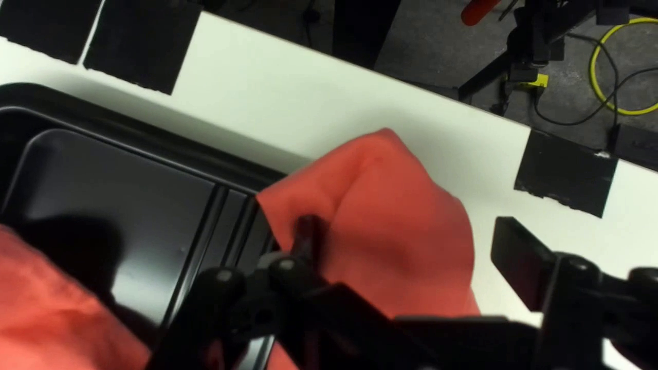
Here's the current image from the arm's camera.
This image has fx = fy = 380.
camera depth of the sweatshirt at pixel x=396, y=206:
0.14 m
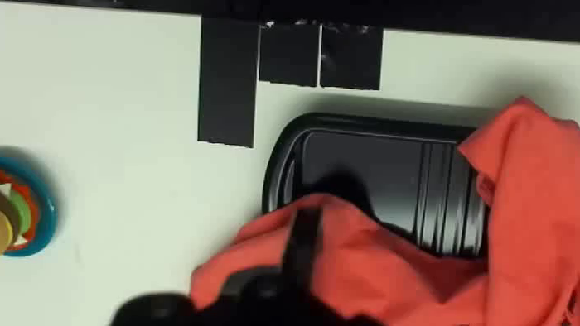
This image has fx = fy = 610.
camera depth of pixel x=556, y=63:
0.45 m
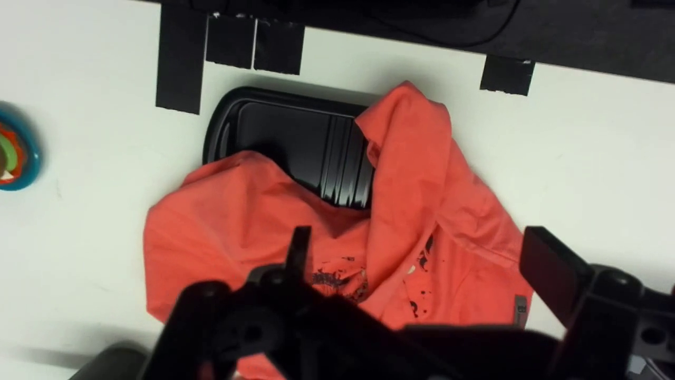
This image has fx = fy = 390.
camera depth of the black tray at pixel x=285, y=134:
0.43 m
